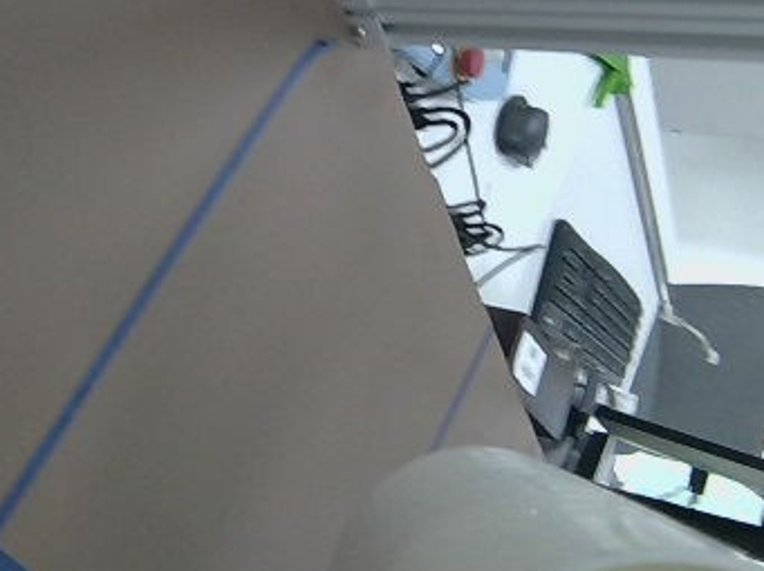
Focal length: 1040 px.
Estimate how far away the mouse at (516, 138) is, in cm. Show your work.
Actual size ≈ 6.4 cm
Opposite edges: (507, 158), (533, 106)
Size in the image = sqrt((533 - 507)^2 + (158 - 106)^2) = 58 px
Depth = focal length * actual size / size in the image = 1040 * 6.4 / 58 = 114.8 cm
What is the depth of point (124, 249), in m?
0.52
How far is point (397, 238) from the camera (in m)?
0.76
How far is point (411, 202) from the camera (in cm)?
76.8
